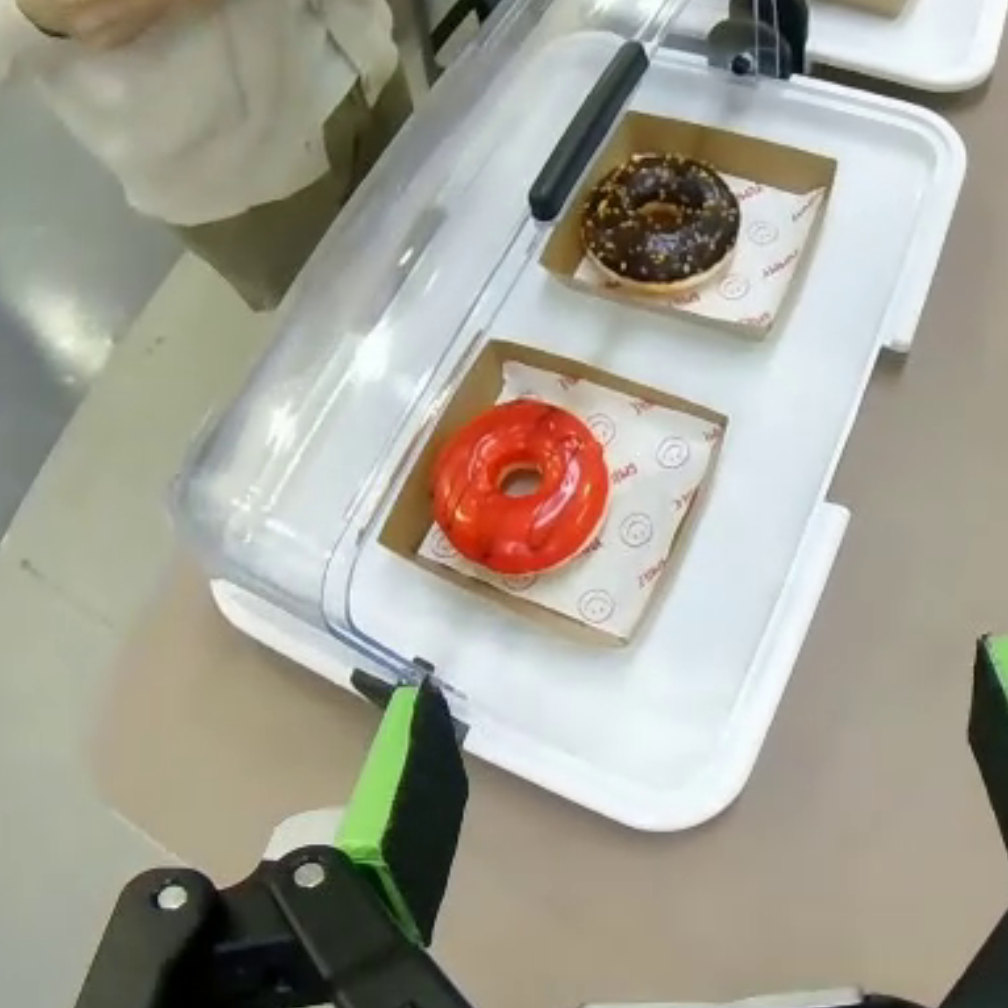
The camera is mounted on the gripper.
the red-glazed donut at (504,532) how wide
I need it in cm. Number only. 8.9
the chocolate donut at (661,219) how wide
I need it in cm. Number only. 9.0
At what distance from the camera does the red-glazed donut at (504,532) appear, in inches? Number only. 18.0
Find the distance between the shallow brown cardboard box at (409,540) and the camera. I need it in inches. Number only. 19.0
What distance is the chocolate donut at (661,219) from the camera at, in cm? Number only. 54.8
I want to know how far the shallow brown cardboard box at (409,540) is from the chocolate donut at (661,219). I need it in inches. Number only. 9.1
